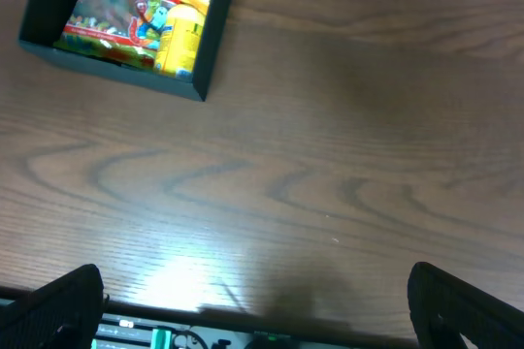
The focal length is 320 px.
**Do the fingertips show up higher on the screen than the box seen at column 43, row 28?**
No.

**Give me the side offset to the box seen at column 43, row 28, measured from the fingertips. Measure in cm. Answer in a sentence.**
The lateral offset of the box seen at column 43, row 28 from the gripper fingertips is 25 centimetres left.

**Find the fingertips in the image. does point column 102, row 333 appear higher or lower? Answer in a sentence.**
Point column 102, row 333 is lower in the image.

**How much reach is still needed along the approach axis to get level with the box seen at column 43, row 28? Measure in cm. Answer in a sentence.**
The approach-axis offset between the TCP and the box seen at column 43, row 28 is 34 centimetres.

